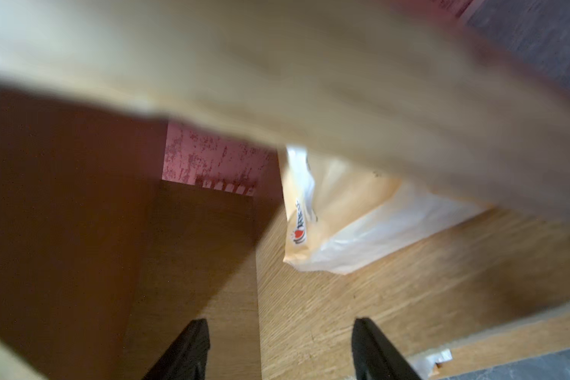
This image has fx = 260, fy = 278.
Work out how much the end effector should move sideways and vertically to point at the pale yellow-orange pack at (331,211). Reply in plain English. To center the pale yellow-orange pack at (331,211) on the tool axis, the gripper moves 2.4 cm to the right and 2.7 cm up.
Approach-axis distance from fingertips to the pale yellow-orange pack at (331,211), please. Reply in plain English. For the fingertips to be even with the pale yellow-orange pack at (331,211), the arm must advance 3.8 cm.
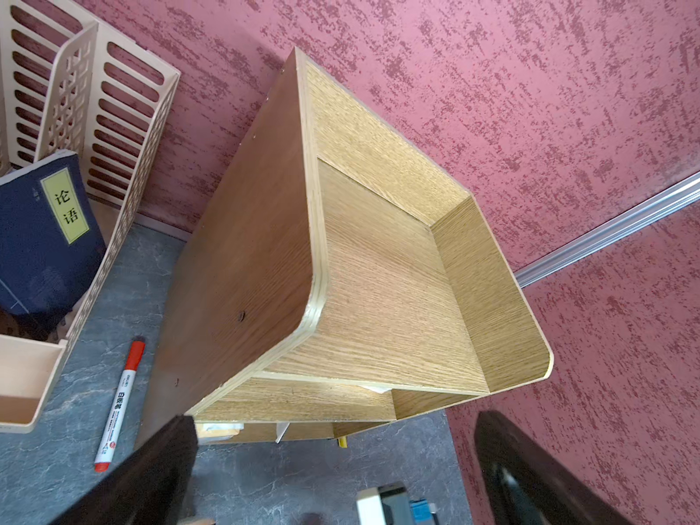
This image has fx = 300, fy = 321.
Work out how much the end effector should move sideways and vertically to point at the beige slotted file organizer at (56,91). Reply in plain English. To center the beige slotted file organizer at (56,91) on the tool axis, the gripper moves 27.1 cm to the left and 9.7 cm up.
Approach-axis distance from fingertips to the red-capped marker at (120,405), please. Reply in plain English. For the fingertips to be even with the red-capped marker at (120,405), the arm must advance 19.4 cm.
